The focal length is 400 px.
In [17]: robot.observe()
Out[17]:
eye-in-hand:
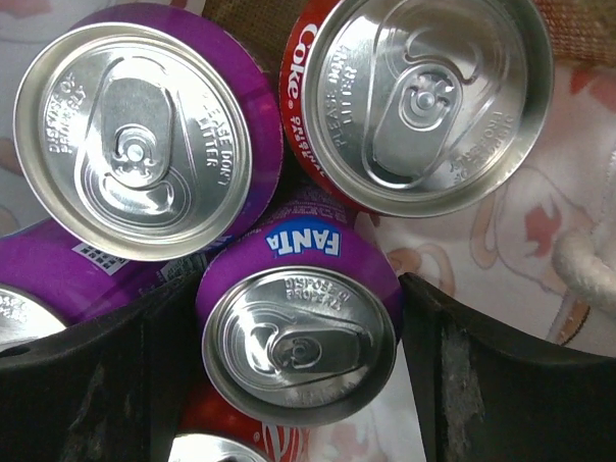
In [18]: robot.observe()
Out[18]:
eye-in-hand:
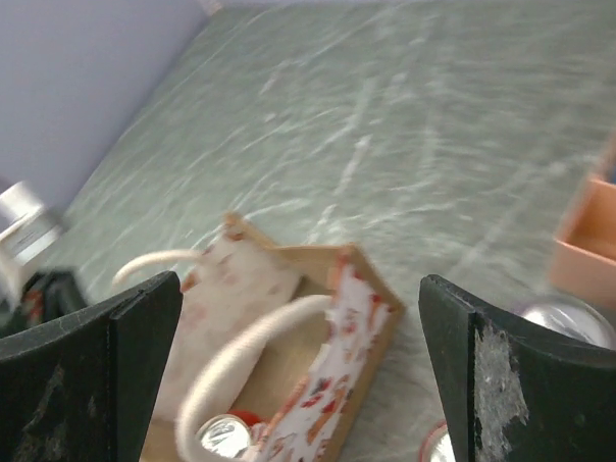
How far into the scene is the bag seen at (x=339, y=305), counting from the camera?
0.290m
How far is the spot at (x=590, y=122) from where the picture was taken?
0.426m
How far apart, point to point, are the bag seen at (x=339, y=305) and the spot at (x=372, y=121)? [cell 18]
0.337m
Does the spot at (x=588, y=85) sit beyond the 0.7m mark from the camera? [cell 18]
nope
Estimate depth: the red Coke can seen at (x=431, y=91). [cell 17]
0.085m
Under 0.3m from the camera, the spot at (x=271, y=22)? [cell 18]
nope
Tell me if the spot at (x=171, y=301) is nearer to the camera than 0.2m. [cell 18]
yep
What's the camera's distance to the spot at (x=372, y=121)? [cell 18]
0.550m
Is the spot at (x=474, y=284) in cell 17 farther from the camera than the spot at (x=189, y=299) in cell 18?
nope
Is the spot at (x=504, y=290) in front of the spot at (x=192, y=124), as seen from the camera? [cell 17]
nope
